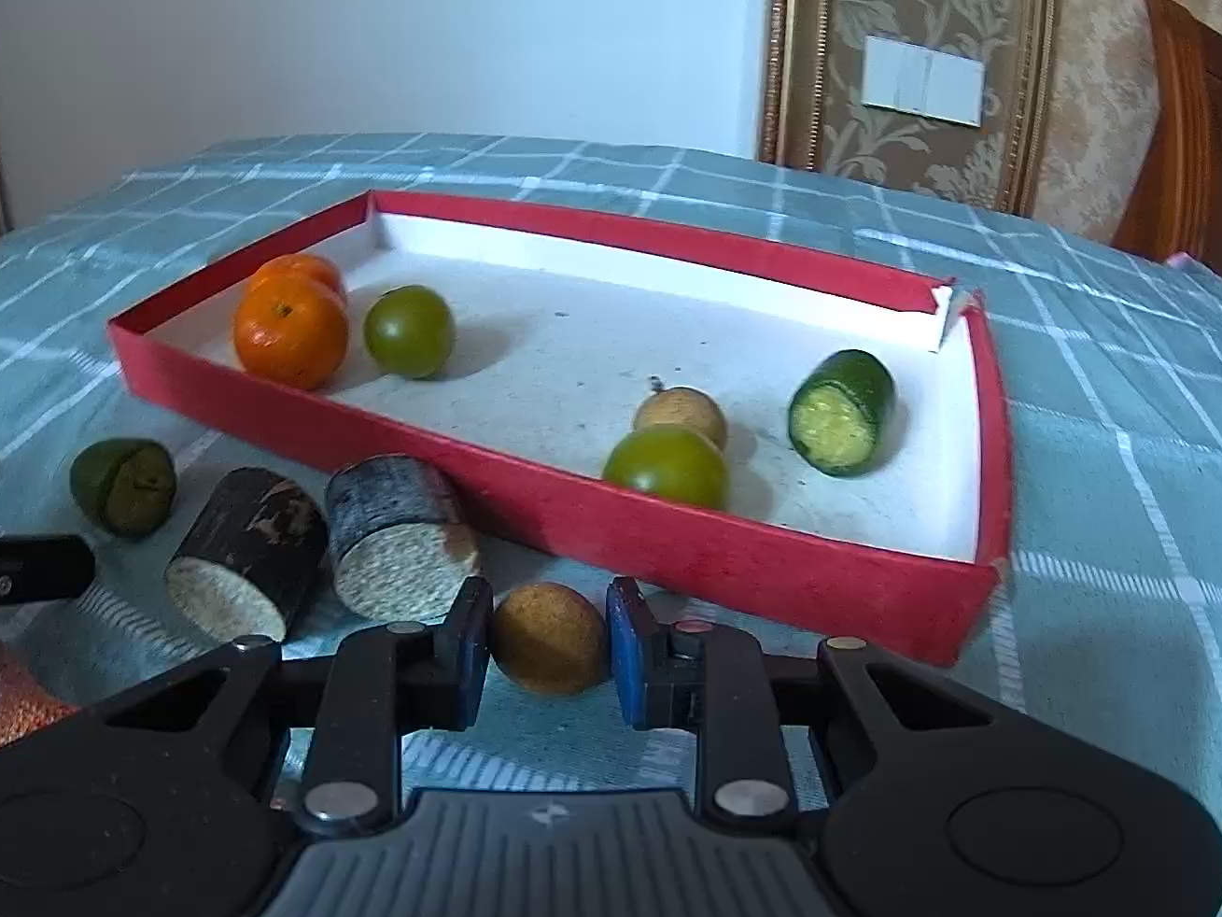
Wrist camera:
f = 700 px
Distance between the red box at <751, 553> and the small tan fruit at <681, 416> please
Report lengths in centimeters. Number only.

5.8

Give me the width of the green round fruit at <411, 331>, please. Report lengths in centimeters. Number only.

3.4

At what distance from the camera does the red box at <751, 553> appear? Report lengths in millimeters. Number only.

152

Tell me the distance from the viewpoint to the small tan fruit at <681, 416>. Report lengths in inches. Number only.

7.8

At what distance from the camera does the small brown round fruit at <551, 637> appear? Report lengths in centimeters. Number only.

13.2

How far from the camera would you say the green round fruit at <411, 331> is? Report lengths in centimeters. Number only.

24.3

